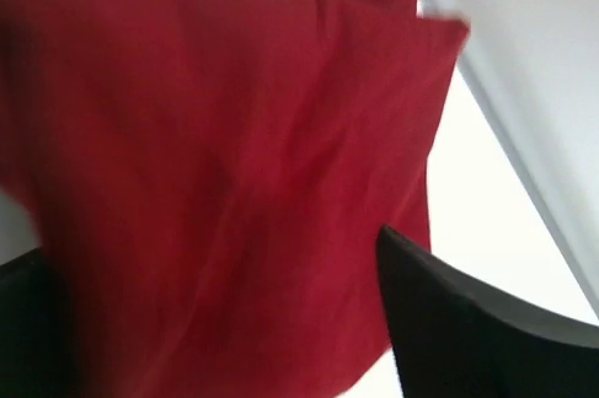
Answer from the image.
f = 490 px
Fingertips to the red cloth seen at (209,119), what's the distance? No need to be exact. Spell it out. four centimetres
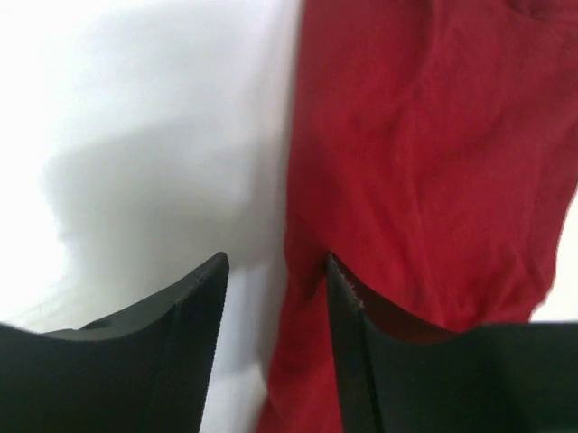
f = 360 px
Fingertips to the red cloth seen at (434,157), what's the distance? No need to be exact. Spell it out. ten centimetres
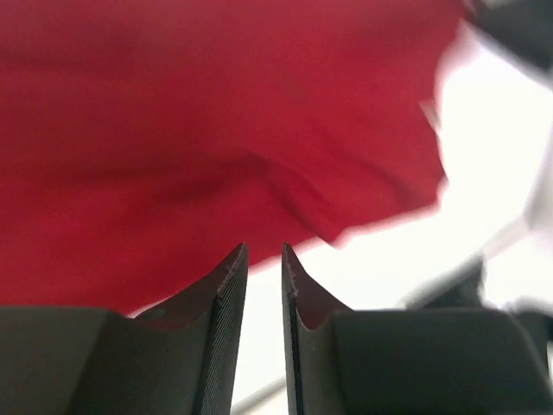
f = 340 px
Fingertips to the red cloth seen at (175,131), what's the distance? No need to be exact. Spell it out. ten centimetres
